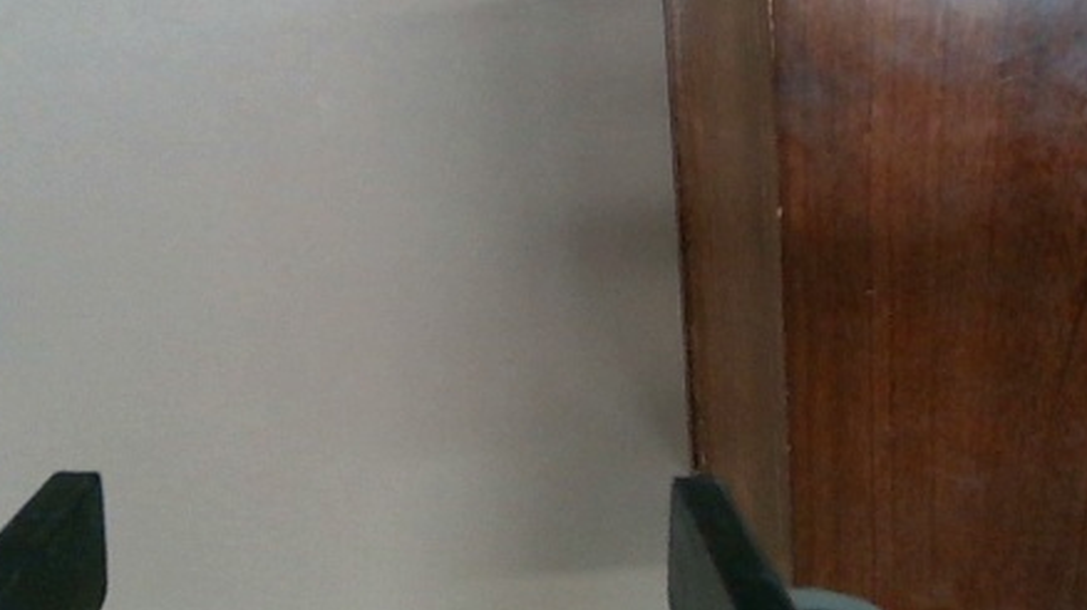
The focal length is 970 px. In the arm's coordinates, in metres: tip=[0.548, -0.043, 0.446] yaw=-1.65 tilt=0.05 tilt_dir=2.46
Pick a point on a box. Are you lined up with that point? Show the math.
Box: at (986, 306)
Spot straight below the gripper: (451, 170)
Gap right in the image: about 0.229 m
Gap up in the image: about -0.034 m
Image right, in the arm's axes = (cos(yaw), sin(yaw)) = (cos(-1.65), sin(-1.65)) = (-0.079, -0.997)
Image up, in the arm's axes = (-sin(yaw), cos(yaw)) = (0.997, -0.079)
Move = gap right * image right + gap up * image up = 0.229 * (-0.079, -0.997) + (-0.034) * (0.997, -0.079) = (-0.052, -0.226) m
Goal = tip + move = (0.548, -0.043) + (-0.052, -0.226) = (0.496, -0.269) m
Length of the move = sqrt((-0.052)^2 + (-0.226)^2) = 0.232 m
Lined up (within 0.02 m)? 0.232 >= 0.02, so no
